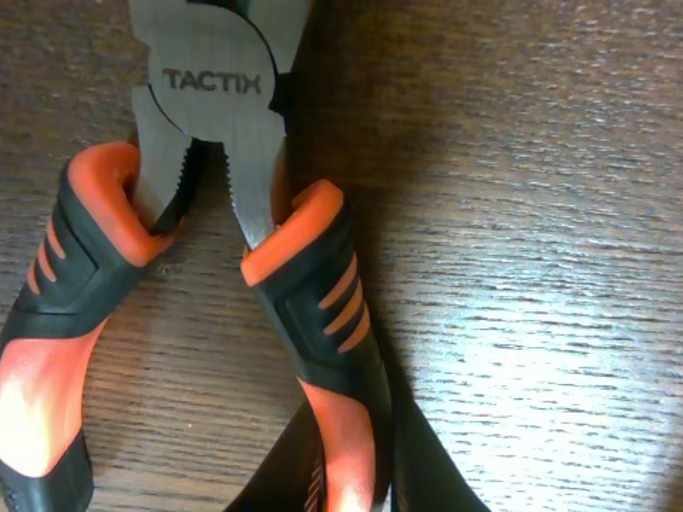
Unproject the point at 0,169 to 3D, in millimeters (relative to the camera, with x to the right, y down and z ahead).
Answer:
(-59, -15, 81)

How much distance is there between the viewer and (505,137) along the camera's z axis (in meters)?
0.07

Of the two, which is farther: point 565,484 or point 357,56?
point 565,484

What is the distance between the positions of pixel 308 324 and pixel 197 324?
2.9 cm

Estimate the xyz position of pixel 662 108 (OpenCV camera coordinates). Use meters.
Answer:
(0.048, -0.022, 0.068)

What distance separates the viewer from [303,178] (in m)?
0.08

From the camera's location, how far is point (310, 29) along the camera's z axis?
67mm

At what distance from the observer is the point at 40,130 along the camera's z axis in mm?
77

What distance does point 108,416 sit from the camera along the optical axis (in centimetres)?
10.4

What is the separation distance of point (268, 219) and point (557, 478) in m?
0.09

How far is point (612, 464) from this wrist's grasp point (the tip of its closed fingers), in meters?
0.06

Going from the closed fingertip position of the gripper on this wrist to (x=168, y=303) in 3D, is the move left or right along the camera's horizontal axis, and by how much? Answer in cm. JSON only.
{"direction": "left", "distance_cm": 3.5}

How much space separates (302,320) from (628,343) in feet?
0.20

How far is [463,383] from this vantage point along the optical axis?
0.303 feet

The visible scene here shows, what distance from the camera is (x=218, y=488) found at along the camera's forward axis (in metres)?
0.11

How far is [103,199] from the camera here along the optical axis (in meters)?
0.07

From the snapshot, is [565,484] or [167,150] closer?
[167,150]

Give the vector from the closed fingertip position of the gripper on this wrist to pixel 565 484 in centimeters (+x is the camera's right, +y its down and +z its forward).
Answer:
(4.9, 1.7, 0.7)

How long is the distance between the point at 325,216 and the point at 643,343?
6.5 centimetres

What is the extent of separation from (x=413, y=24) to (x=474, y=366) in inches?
2.45

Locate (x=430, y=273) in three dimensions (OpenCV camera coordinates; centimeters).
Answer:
(1.6, 0.3, 8.3)

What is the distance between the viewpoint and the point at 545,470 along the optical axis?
10.0 cm
